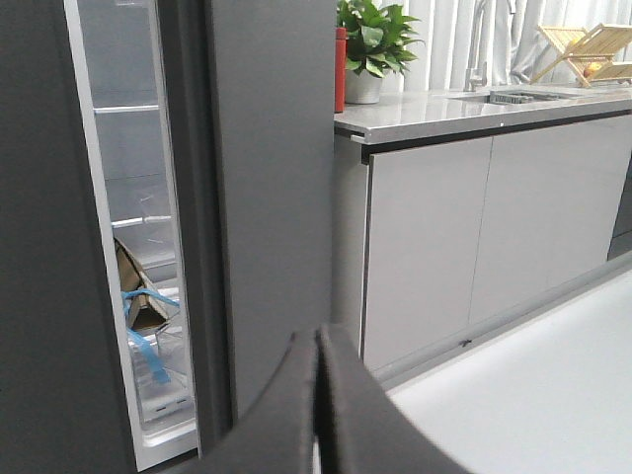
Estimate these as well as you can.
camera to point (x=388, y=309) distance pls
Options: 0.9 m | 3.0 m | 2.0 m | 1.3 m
1.3 m

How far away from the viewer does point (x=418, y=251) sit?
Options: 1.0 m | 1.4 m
1.4 m

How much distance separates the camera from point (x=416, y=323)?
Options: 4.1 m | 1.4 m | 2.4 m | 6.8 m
1.4 m

